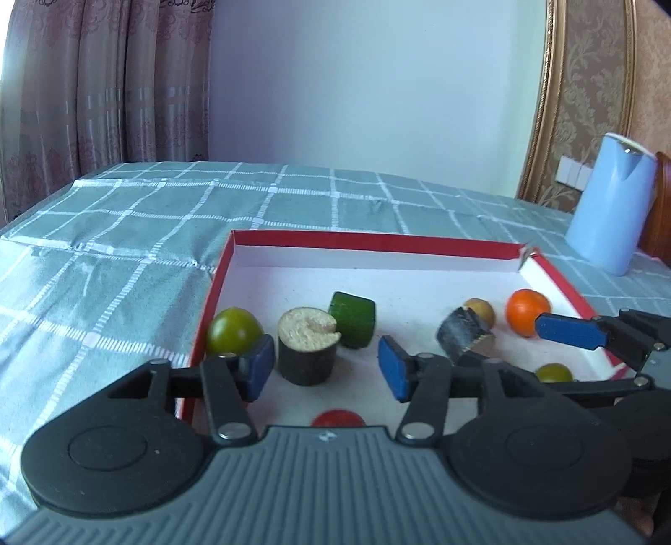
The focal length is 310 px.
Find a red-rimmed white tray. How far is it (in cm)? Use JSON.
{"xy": [369, 245], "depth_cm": 27.9}
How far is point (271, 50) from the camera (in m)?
0.940
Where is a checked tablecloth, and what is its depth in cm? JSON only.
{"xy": [126, 235], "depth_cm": 29.4}
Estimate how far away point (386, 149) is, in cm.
103.9
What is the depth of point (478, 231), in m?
0.411
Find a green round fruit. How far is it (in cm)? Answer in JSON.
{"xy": [233, 331], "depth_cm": 16.2}
